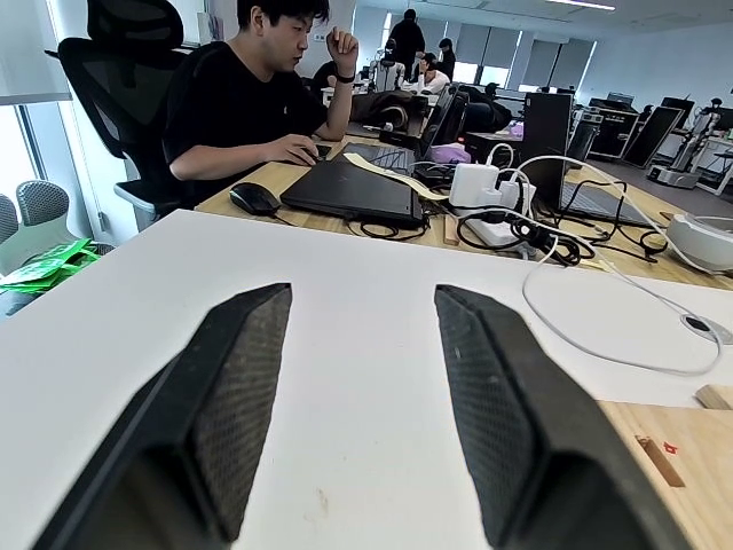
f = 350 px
farther one between pixel (265,236) and pixel (194,353): Pixel (265,236).
more distant of pixel (430,198) / pixel (693,493): Pixel (430,198).
pixel (693,493) → pixel (194,353) length: 12.0 inches.
farther from camera (pixel (370,362) vs pixel (127,128)): Pixel (127,128).
range pixel (265,236) to pixel (370,362): 11.3 inches.
pixel (655,386) camera range: 13.1 inches.
